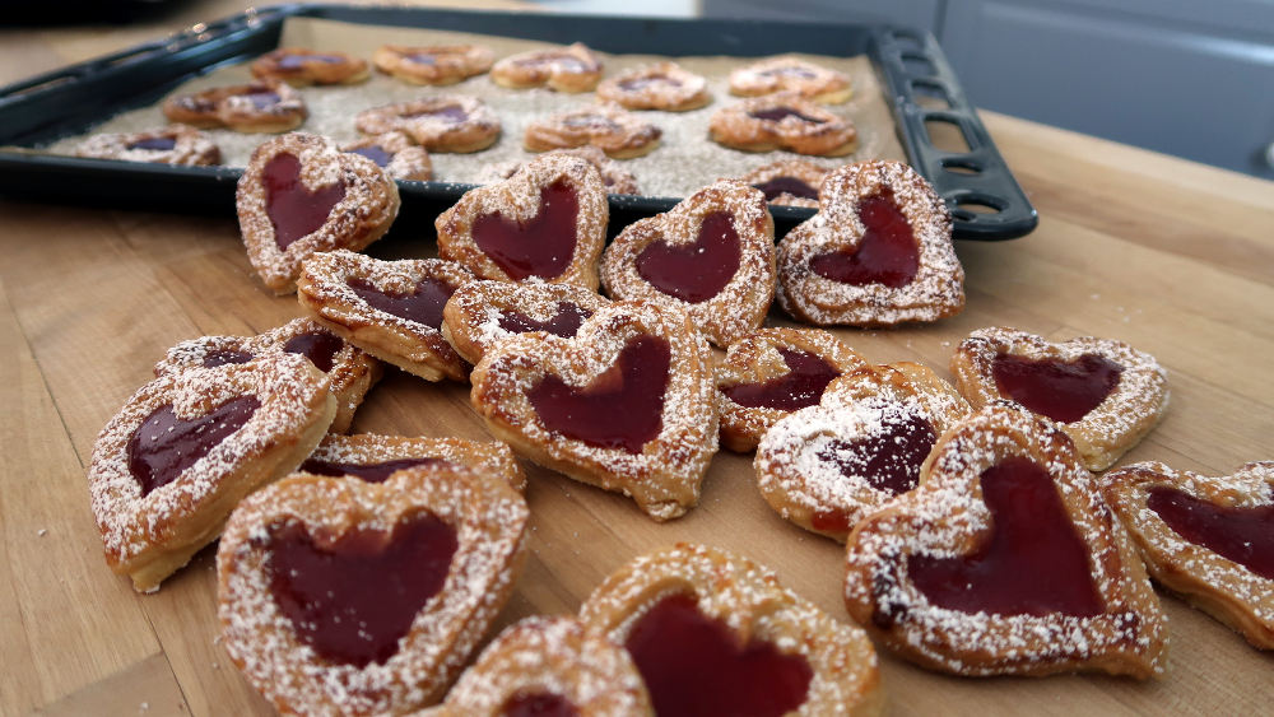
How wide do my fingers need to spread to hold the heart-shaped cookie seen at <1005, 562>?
7.0 cm wide.
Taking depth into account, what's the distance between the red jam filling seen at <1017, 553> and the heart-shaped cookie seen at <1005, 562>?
Around 0.4 cm.
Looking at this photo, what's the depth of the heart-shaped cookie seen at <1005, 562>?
Estimated at 25.5 cm.
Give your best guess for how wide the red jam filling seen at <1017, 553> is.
I'd put it at 3.7 cm.
